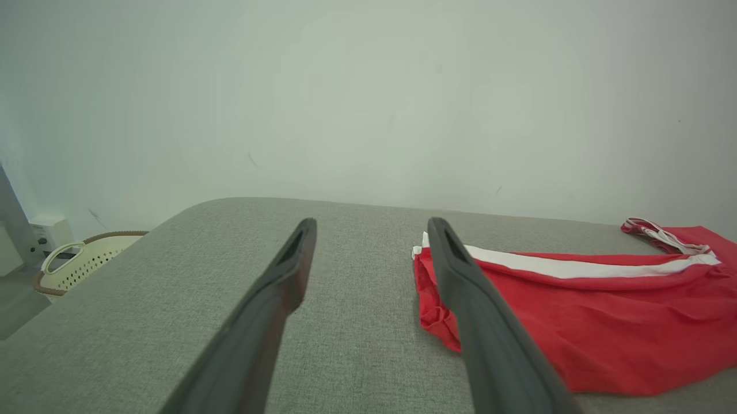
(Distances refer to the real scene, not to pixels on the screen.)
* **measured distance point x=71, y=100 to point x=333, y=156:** 57.6 cm
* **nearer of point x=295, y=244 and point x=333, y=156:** Point x=295, y=244
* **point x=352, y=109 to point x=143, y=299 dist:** 44.6 cm
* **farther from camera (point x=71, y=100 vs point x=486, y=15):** Point x=71, y=100
